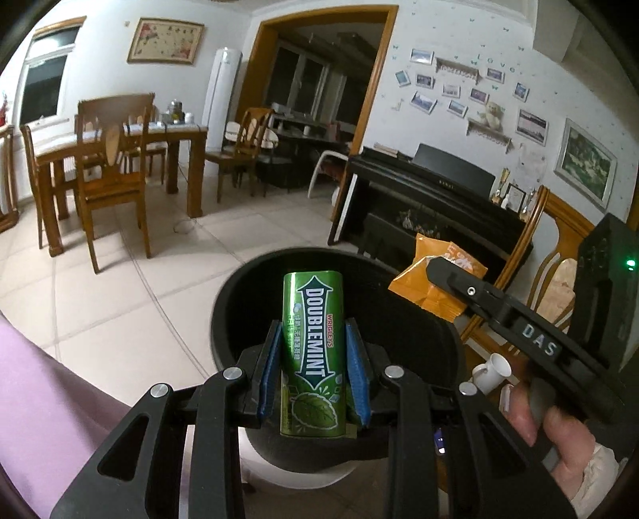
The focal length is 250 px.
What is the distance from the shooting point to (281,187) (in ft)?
10.27

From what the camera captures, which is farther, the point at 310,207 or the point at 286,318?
the point at 310,207

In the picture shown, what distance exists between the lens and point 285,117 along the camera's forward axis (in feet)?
11.13

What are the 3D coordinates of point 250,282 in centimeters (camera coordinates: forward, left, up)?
(28.2, 7.4, -1.7)

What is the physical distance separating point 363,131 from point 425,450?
8.099 ft

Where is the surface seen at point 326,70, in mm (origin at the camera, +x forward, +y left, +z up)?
(3927, -264, 4146)

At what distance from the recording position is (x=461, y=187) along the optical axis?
131.5 centimetres

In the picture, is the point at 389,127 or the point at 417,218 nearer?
the point at 417,218

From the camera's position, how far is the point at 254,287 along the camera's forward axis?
288 mm

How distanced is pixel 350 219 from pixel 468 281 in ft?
6.66

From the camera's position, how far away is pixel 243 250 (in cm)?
170.4

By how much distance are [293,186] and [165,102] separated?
7.398ft

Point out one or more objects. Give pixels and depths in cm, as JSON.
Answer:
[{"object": "black bin", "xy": [247, 315], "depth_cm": 28.2}, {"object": "green Doublemint tin", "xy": [313, 351], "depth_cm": 10.1}]

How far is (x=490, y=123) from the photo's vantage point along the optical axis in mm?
1283

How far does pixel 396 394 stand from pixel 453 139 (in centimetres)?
214.3

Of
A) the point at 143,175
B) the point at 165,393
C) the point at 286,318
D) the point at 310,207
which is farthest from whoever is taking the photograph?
the point at 310,207

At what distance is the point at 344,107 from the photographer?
179.17 inches

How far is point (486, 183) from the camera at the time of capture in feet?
4.15
